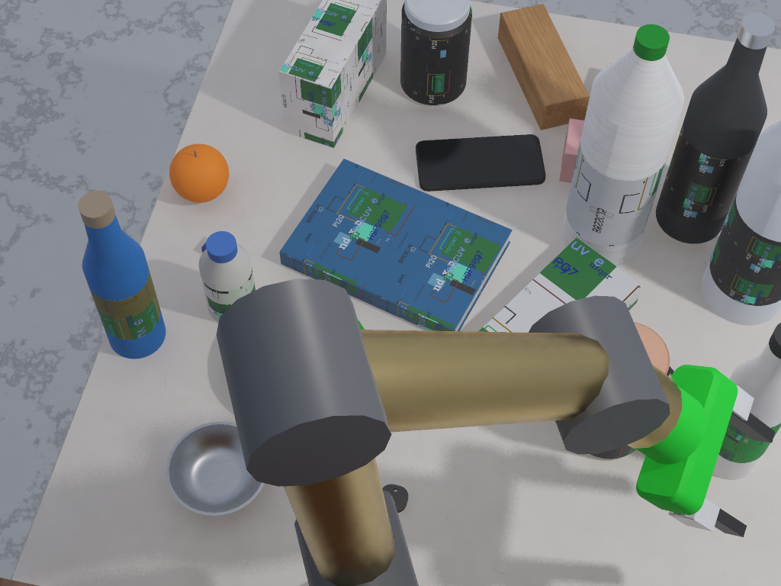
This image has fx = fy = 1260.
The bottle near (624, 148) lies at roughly 1.20 m from the camera.
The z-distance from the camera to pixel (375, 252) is 1.35 m.
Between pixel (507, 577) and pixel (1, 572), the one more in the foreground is pixel (507, 577).
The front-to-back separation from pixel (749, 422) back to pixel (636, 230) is 0.26 m.
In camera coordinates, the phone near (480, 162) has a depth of 1.43 m.
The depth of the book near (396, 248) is 1.35 m.
